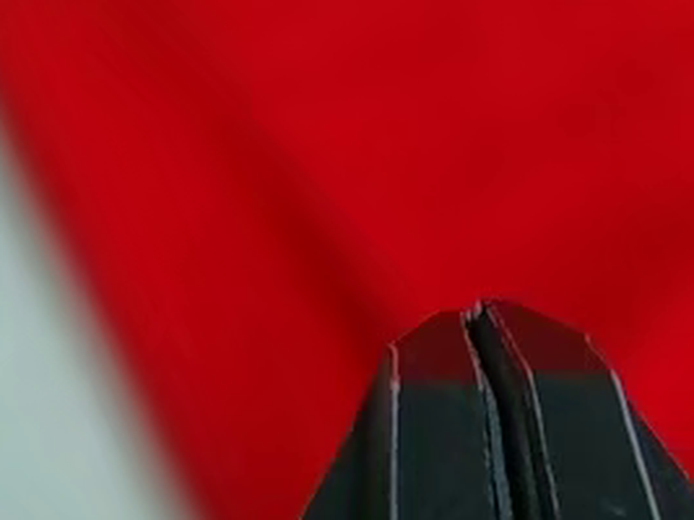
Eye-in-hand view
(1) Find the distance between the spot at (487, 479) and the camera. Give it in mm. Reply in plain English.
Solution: From the lens, the spot at (487, 479) is about 66 mm away.
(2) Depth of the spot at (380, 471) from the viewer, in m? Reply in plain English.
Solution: Seen from the camera, the spot at (380, 471) lies at a depth of 0.067 m.
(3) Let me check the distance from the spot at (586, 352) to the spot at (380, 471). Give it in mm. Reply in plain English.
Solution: The straight-line distance between the spot at (586, 352) and the spot at (380, 471) is 21 mm.
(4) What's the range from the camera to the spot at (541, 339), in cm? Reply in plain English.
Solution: The z-distance from the camera to the spot at (541, 339) is 8.1 cm.
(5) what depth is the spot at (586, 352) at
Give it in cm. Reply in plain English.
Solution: From the lens, the spot at (586, 352) is about 7.9 cm away.
